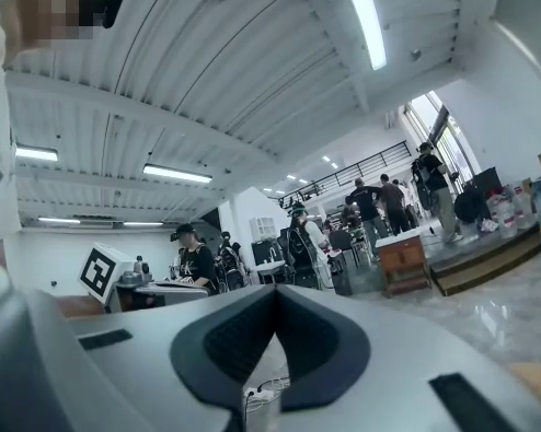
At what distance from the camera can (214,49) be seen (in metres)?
1.074

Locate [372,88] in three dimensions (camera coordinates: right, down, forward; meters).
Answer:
(1.681, -2.039, 1.952)

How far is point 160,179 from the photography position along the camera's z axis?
313.2cm

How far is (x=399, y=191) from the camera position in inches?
115.40

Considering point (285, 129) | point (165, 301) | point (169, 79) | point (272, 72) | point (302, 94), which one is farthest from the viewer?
point (285, 129)

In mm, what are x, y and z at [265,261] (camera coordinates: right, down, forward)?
(-115, 1069, 3808)

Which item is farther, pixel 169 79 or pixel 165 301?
pixel 169 79

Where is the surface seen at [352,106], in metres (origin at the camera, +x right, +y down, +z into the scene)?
(1.450, -1.900, 2.358)

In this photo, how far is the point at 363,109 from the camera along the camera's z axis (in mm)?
2247

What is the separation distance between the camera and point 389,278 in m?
2.156

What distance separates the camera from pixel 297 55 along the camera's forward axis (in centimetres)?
131.7

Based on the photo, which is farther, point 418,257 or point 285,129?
point 285,129

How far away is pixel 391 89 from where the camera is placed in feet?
6.520

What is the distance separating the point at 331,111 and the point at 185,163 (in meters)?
2.834

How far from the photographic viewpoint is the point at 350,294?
2707mm

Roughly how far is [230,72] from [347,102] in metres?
1.978

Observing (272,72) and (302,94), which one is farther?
(302,94)

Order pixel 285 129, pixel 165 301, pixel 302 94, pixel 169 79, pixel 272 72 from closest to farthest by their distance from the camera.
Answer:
pixel 165 301
pixel 169 79
pixel 272 72
pixel 302 94
pixel 285 129

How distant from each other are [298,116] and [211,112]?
137.5 cm

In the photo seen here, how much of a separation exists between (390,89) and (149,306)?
3689mm

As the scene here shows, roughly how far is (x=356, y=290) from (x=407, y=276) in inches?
36.68

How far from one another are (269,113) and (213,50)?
48.35 inches

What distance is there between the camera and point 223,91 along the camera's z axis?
1.611m
